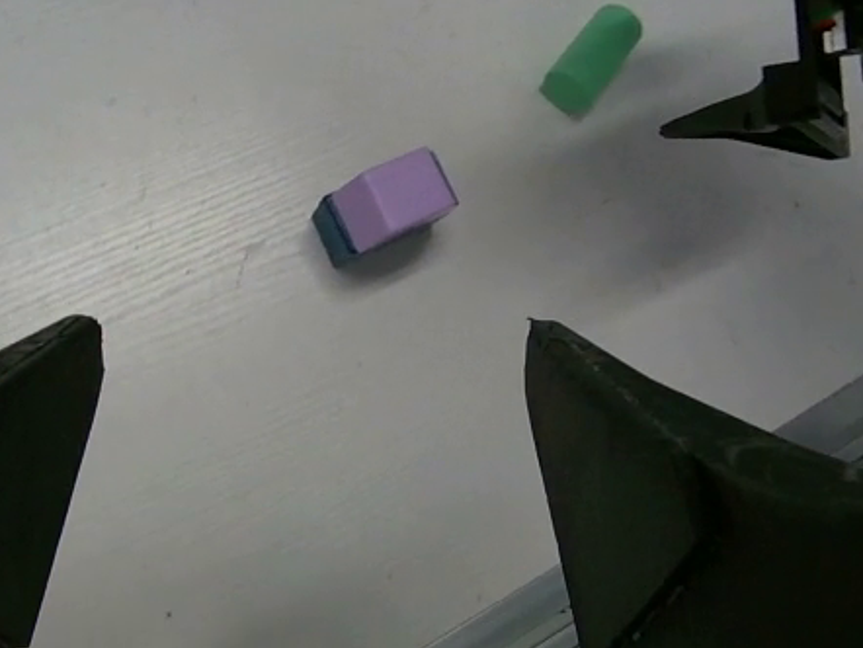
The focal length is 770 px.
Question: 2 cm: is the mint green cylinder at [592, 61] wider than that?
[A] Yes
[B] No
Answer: A

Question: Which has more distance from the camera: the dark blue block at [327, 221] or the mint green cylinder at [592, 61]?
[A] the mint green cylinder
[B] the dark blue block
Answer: A

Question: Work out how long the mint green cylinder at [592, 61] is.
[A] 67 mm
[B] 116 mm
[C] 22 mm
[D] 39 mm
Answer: A

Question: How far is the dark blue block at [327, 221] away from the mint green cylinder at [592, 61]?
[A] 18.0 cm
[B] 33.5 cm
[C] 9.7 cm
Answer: A

